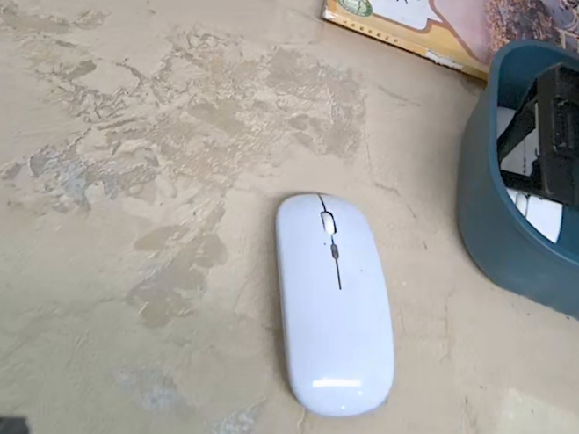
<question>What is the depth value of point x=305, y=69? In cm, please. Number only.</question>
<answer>40.3</answer>
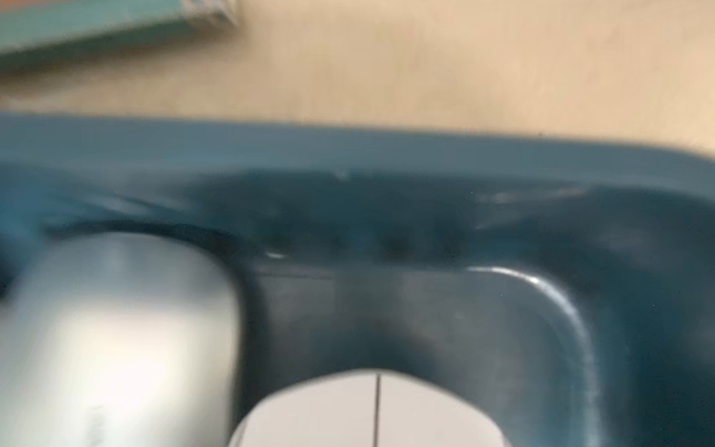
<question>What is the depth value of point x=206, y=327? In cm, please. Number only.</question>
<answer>10.1</answer>
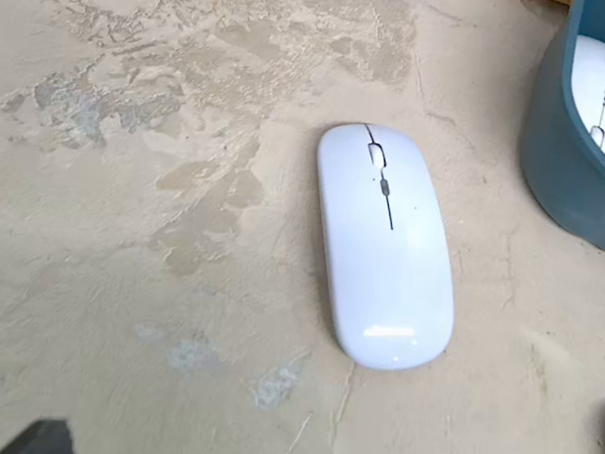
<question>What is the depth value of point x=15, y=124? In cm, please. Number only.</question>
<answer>27.0</answer>
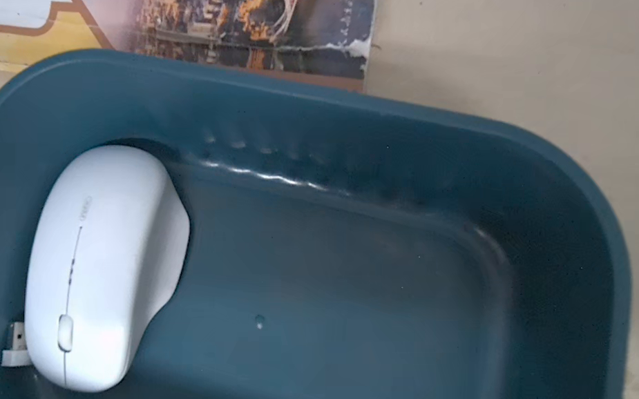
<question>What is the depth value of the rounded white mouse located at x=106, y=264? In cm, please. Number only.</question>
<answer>19.9</answer>
